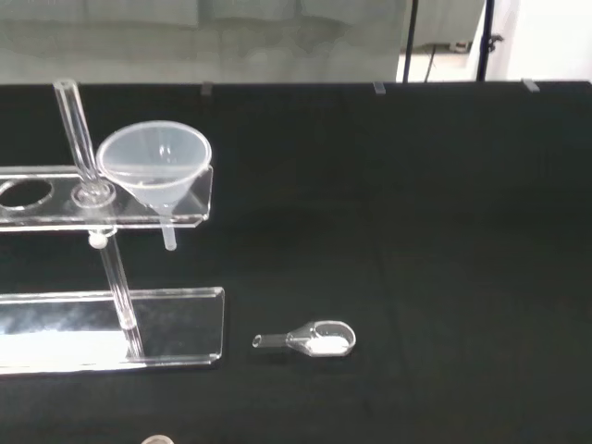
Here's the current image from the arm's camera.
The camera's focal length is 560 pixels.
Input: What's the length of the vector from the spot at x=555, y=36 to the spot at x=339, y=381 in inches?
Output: about 42.3 in
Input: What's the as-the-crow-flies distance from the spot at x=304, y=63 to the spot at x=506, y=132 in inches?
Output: about 20.0 in
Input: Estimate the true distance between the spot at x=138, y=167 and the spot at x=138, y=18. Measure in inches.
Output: about 30.9 in
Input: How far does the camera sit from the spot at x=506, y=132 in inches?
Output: about 36.7 in
